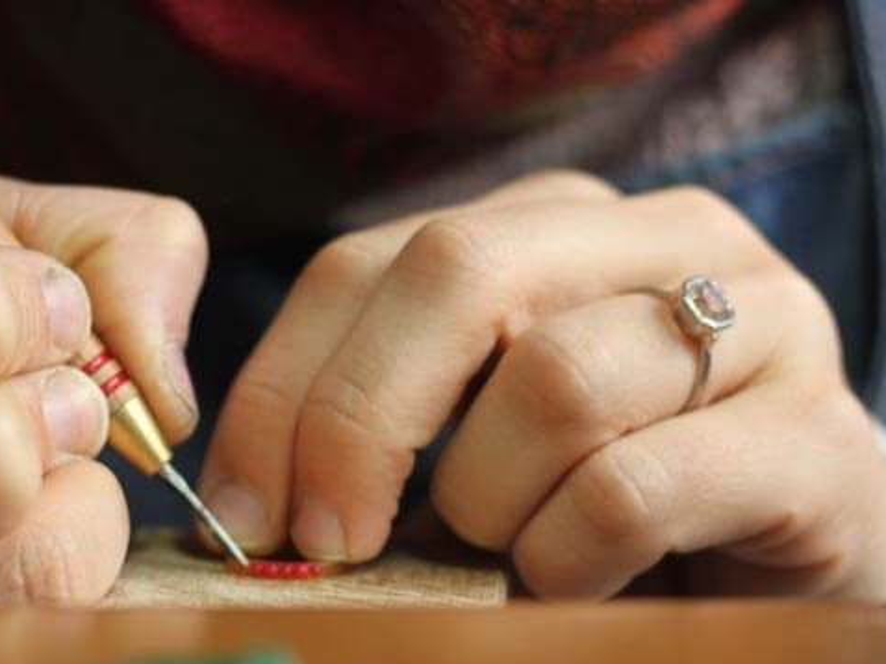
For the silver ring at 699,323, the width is 2.1cm.
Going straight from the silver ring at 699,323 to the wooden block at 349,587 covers 7.3cm.
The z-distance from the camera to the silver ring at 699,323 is 37.2cm.
